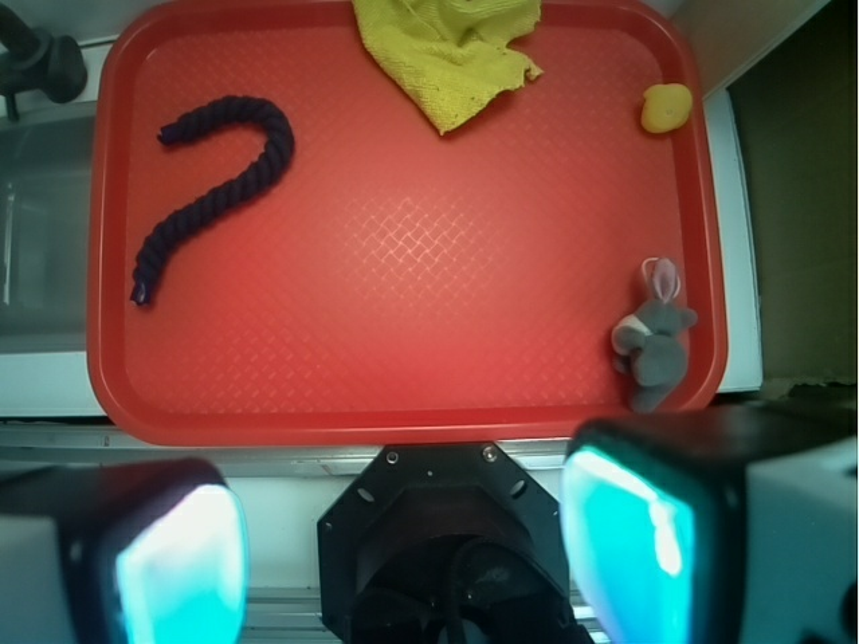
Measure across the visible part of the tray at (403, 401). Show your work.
Actual size ≈ 41.5 cm
Opposite edges: (91, 223), (717, 223)
Size in the image = 717 − 91 = 626 px
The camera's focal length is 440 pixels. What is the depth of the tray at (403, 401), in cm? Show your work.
Distance from the camera = focal length × actual size / size in the image = 440 × 41.5 / 626 = 29.2 cm
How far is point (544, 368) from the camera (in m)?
0.293
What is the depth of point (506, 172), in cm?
30.1
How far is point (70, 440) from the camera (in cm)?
29.4
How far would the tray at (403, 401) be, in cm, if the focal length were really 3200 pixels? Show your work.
Distance from the camera = focal length × actual size / size in the image = 3200 × 41.5 / 626 = 212.1 cm
